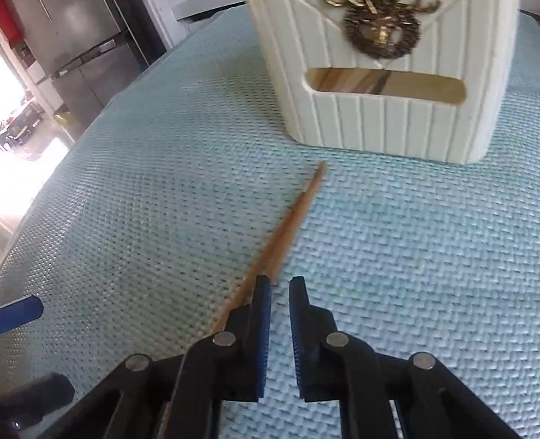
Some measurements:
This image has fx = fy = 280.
The distance from the camera to the spot at 300,317 is 9 cm.
From the lens, the spot at 160,208 is about 22 cm away.
The depth of the spot at 428,75 is 12 cm.
